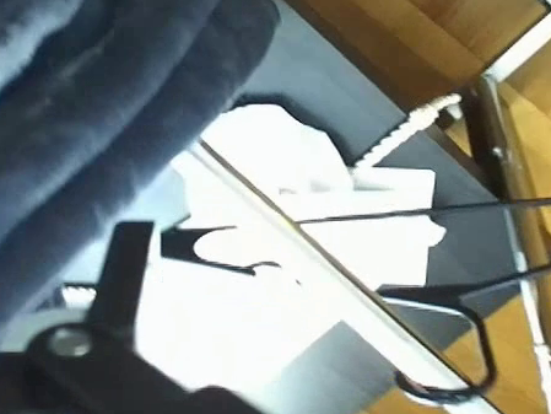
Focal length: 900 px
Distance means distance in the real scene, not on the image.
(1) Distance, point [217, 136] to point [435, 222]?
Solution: About 23.5 cm apart.
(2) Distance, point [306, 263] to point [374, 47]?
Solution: About 88.8 cm apart.
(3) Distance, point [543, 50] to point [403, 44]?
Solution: About 19.5 cm apart.
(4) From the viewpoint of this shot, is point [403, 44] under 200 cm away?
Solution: yep
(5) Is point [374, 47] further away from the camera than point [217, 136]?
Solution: yep
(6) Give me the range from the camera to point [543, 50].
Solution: Estimated at 128.2 cm.
